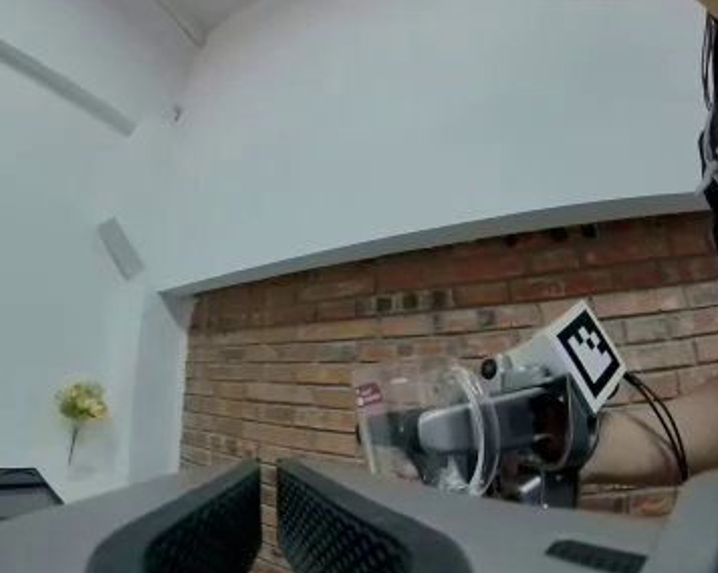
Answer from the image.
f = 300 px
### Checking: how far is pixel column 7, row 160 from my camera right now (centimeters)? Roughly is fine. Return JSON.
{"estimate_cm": 50}

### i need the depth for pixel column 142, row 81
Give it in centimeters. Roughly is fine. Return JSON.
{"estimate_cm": 97}

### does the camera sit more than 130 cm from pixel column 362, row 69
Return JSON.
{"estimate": false}

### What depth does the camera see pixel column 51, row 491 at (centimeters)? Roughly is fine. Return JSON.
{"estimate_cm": 33}

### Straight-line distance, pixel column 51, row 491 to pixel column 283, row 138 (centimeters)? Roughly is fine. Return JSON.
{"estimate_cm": 109}

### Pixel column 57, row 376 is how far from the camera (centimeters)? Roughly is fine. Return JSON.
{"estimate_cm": 59}

